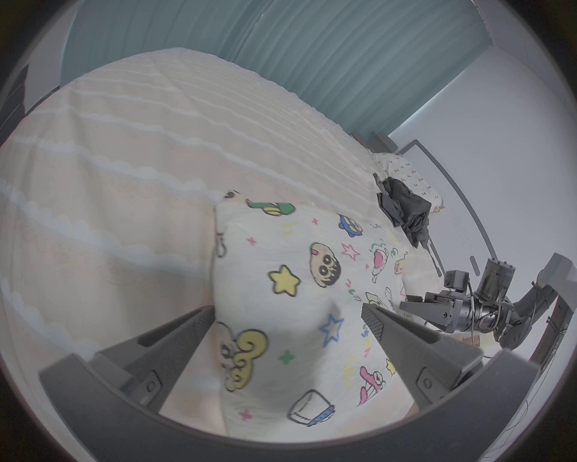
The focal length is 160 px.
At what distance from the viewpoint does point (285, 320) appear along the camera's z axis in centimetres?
8.8

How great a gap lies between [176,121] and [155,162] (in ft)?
0.32

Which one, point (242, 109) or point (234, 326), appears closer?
point (234, 326)

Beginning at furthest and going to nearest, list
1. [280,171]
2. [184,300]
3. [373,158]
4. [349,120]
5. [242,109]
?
[349,120]
[373,158]
[242,109]
[280,171]
[184,300]

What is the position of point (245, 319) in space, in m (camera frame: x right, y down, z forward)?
(-0.024, 0.051, 0.081)

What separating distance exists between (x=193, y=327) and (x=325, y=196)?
268 millimetres

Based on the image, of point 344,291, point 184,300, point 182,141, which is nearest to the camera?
point 184,300

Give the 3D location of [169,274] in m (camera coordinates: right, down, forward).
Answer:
(-0.084, 0.031, 0.093)

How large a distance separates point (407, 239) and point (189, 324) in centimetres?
70.1

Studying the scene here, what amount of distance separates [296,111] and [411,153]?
1397 mm

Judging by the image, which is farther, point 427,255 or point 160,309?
point 427,255

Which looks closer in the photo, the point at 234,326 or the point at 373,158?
the point at 234,326

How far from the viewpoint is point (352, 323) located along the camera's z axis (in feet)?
0.37

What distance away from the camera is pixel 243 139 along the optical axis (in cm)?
22.6

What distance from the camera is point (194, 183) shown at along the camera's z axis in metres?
0.14

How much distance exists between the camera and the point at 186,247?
109 millimetres

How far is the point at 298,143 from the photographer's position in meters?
0.34

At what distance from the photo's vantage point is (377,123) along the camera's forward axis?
1348 mm

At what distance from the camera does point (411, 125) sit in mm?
1183

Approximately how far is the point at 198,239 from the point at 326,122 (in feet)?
3.26

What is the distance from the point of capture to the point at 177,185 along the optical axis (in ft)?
0.42

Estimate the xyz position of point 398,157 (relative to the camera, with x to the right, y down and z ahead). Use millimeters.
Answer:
(1000, -663, 1145)

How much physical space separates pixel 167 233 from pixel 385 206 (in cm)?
56.7
